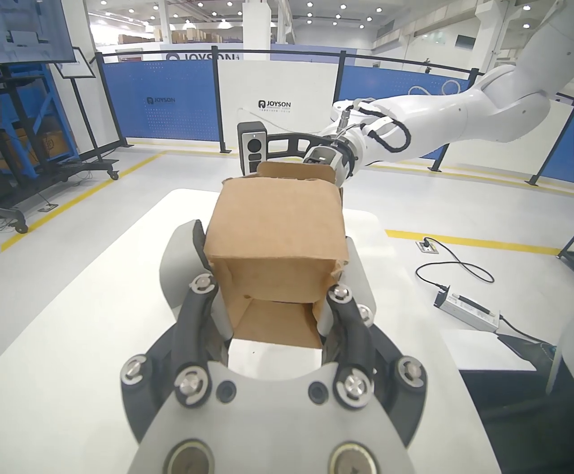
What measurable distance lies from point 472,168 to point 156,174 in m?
4.160

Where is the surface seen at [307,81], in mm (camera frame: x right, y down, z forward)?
(385, -1812, 2383)

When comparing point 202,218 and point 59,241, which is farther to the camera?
point 59,241

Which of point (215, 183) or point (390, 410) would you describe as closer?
point (390, 410)

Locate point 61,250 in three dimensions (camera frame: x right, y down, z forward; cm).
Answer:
(-134.2, 6.0, 127.6)

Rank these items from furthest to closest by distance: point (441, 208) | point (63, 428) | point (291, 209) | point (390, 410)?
point (441, 208) → point (63, 428) → point (291, 209) → point (390, 410)

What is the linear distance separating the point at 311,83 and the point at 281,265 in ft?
9.665

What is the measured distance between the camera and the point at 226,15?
4.089m

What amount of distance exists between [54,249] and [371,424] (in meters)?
1.886

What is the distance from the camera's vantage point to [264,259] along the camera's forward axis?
0.097 meters

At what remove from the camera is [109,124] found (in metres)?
2.794

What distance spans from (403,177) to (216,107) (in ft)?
8.122

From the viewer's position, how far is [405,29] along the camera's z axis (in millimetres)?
4416

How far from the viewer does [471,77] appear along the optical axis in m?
2.119

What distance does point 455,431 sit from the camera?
215mm

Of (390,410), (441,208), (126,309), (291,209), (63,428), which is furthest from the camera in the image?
(441,208)

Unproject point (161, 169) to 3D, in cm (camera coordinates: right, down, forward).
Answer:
(-129.1, -81.7, 241.5)

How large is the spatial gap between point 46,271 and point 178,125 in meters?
2.443

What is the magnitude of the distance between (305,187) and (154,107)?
3.511 metres

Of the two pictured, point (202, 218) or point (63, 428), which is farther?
point (202, 218)

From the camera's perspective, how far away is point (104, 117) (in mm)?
2689

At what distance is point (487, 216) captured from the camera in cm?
186.6

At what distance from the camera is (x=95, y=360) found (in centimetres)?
24.8
